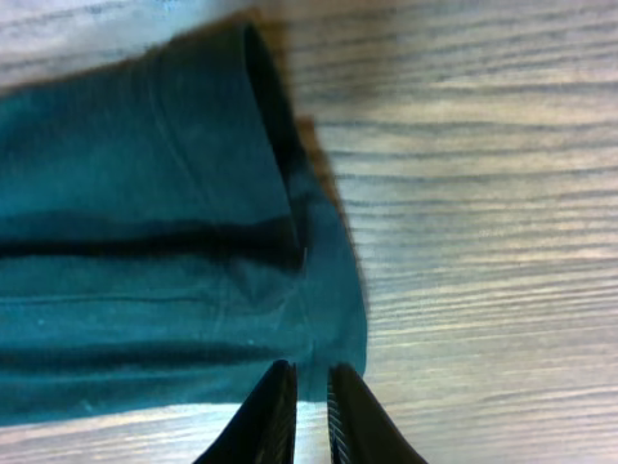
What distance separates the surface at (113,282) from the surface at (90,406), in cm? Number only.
9.3
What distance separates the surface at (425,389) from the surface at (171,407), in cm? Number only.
13.0
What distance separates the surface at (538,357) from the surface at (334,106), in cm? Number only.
15.8
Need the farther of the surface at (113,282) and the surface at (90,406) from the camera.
surface at (90,406)
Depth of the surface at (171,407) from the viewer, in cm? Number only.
21.5
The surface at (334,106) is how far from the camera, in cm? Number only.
11.6
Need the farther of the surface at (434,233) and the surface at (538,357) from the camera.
surface at (538,357)
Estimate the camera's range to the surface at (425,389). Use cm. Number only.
21.0
